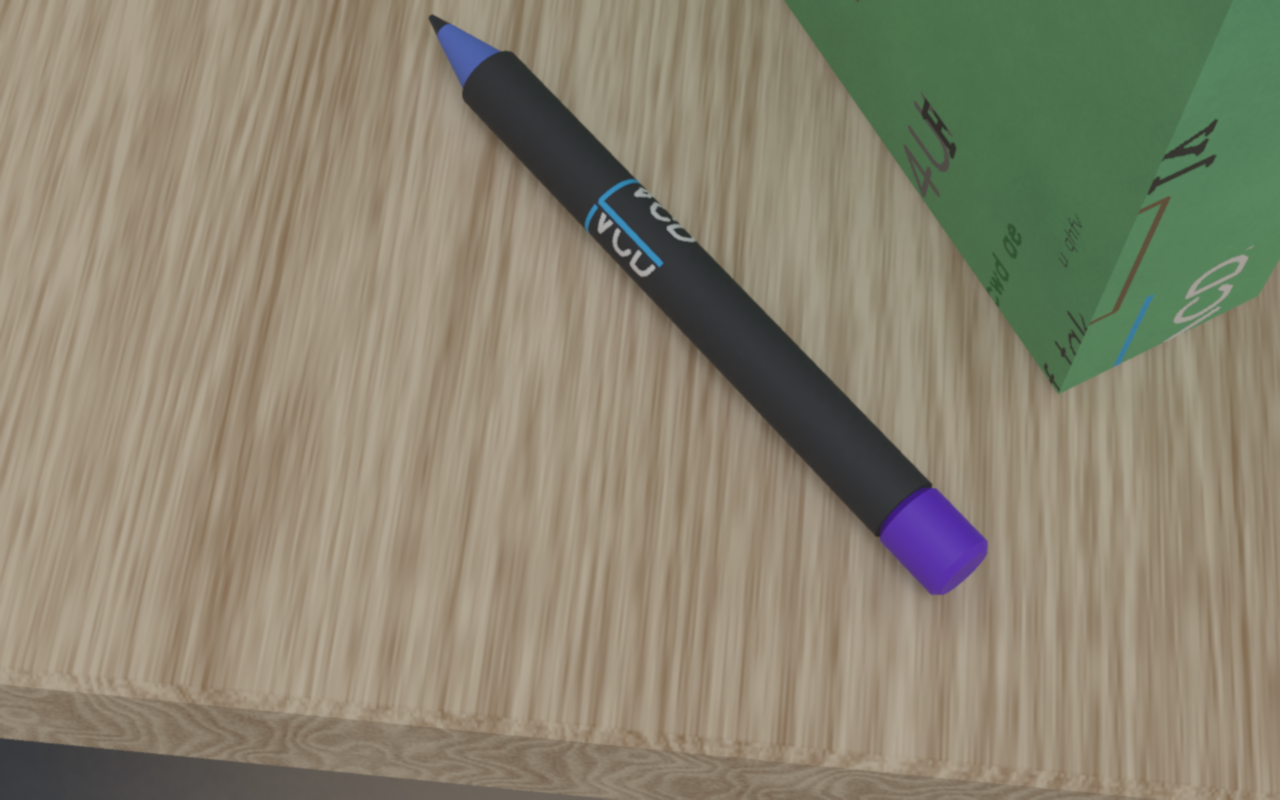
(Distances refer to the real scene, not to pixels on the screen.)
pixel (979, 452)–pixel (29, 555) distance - 132 millimeters
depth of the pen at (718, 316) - 280 millimeters
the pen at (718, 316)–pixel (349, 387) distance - 53 millimeters
